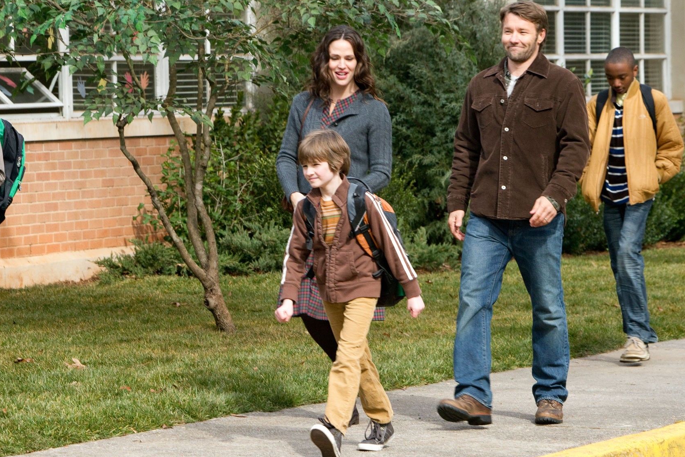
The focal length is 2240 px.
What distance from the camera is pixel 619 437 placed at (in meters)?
10.2

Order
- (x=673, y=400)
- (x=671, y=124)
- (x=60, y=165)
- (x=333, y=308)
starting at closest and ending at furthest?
(x=333, y=308), (x=673, y=400), (x=671, y=124), (x=60, y=165)

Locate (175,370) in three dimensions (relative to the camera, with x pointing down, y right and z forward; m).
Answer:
(0.85, -1.01, 13.50)

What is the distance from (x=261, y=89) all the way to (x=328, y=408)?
1832cm

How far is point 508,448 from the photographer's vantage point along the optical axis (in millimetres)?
10053

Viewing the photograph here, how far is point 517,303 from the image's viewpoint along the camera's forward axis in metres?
20.0

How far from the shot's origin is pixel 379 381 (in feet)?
33.1

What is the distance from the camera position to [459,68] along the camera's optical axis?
2682 cm

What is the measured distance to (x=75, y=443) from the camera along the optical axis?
403 inches

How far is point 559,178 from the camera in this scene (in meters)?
10.4

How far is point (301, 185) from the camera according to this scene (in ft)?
35.5

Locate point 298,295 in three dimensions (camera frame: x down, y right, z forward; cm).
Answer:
(30, -19, 1000)

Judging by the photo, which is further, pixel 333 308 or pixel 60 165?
pixel 60 165

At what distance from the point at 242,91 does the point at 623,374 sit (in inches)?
454

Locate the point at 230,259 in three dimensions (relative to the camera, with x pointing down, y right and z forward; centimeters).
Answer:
(32, -118, 2364)

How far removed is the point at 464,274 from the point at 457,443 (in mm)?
938

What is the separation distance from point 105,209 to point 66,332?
300 inches

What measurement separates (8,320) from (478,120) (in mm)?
8041

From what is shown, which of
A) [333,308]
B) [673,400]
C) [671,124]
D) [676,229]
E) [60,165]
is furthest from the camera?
[676,229]

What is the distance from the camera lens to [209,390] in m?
12.3

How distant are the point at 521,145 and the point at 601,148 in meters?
3.80

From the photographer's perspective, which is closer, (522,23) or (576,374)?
(522,23)

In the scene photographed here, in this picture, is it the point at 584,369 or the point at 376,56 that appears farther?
the point at 376,56
